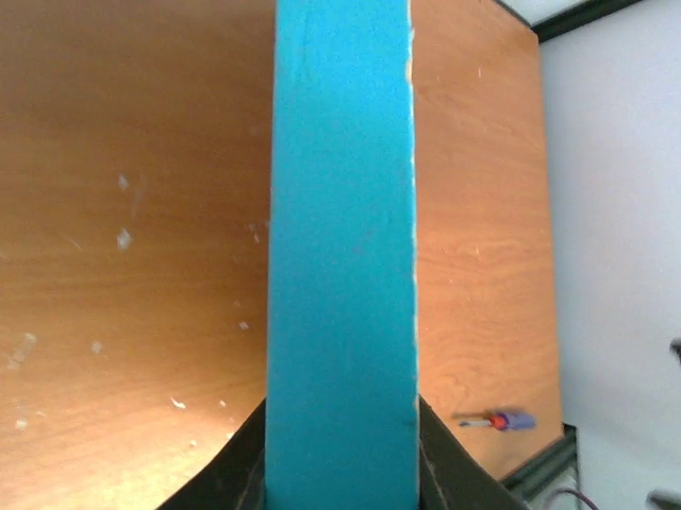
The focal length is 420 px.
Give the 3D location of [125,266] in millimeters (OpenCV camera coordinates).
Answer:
(-140, 6, 274)

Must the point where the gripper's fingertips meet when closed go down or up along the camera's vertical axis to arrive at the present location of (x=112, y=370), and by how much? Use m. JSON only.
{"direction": "down", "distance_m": 0.038}

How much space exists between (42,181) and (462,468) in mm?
281

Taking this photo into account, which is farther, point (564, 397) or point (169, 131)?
point (564, 397)

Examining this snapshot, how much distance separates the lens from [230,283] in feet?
1.06

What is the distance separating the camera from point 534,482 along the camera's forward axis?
632mm

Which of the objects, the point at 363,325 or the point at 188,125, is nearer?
the point at 363,325

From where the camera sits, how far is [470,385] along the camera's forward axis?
533 mm

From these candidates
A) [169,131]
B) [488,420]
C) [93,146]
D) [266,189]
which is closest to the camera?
[93,146]

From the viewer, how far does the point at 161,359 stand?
0.28 meters

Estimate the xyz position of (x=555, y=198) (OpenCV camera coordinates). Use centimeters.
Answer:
(39.9, -10.6, 75.5)

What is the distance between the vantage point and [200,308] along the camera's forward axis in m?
0.30

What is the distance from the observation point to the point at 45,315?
0.799ft

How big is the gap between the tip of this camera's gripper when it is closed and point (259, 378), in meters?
0.25

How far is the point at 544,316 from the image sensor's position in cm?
68.7

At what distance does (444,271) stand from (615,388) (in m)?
0.43

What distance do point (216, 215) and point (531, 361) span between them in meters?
0.55

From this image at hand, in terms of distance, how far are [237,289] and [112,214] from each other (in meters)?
0.10

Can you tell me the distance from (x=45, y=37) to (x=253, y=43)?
0.500 feet

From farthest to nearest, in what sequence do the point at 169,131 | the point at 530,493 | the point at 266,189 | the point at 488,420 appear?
the point at 530,493 > the point at 488,420 > the point at 266,189 > the point at 169,131

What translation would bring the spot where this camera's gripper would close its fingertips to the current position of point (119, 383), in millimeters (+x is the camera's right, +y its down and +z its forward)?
(-142, 47, 172)

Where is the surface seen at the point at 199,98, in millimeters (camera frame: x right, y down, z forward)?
(-104, -120, 314)

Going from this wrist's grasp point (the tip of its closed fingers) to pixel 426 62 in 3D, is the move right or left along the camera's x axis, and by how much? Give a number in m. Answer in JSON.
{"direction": "right", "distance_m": 0.108}

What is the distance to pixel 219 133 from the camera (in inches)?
12.74

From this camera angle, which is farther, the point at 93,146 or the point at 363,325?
the point at 93,146

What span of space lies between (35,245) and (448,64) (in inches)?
19.85

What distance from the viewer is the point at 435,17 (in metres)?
0.53
